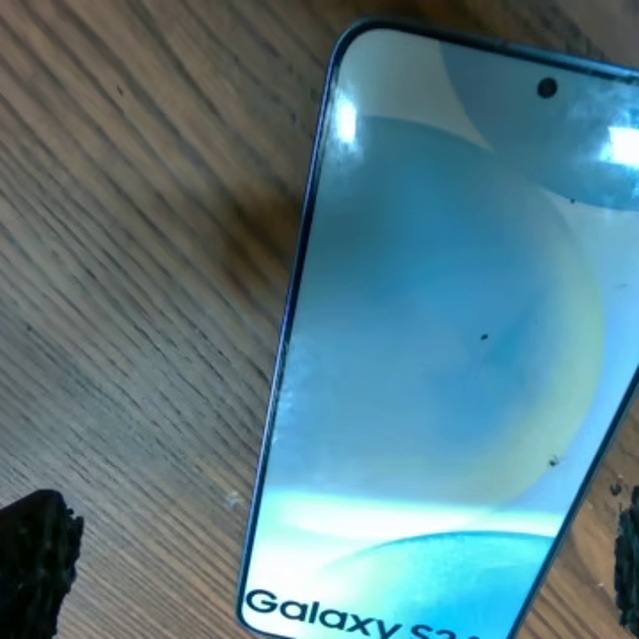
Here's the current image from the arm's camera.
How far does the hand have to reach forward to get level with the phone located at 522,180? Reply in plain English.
The gripper's remaining advance to be level with the phone located at 522,180 is 3.5 cm.
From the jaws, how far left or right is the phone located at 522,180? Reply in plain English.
The sideways correction needed to align the end effector with the phone located at 522,180 is 3.2 cm right.
